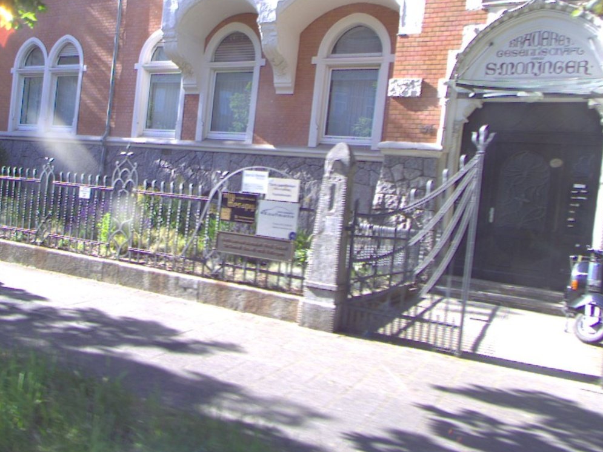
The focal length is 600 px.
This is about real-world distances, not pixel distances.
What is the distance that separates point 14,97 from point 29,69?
36.8 inches

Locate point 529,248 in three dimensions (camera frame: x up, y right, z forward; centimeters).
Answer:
(-35, 369, 1078)

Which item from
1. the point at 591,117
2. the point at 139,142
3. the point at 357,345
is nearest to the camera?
the point at 357,345

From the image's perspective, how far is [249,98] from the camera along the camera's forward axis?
46.8 feet

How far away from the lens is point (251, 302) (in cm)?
686

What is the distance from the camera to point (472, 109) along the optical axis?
428 inches

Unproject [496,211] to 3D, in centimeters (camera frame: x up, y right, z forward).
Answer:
(24, 322, 1091)

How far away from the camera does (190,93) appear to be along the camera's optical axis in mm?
14285

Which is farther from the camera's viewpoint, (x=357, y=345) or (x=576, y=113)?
(x=576, y=113)

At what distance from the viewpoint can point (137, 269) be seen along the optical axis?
749 centimetres

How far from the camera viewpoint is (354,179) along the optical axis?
6715 millimetres

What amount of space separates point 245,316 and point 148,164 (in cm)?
898

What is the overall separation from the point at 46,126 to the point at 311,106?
8152 mm

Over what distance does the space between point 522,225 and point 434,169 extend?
5.48ft

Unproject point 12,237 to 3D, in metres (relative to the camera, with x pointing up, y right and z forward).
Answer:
(-0.20, -4.86, 9.42)

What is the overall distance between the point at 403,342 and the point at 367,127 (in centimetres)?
749

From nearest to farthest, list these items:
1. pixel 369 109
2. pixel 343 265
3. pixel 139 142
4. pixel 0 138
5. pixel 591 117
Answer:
pixel 343 265 → pixel 591 117 → pixel 369 109 → pixel 139 142 → pixel 0 138

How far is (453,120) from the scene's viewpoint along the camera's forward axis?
10.9 meters

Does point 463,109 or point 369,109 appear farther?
point 369,109

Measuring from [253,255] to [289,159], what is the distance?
6636 mm

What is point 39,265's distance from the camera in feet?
26.9

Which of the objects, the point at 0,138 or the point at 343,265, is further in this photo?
the point at 0,138

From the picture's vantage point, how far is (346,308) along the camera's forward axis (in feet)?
21.5
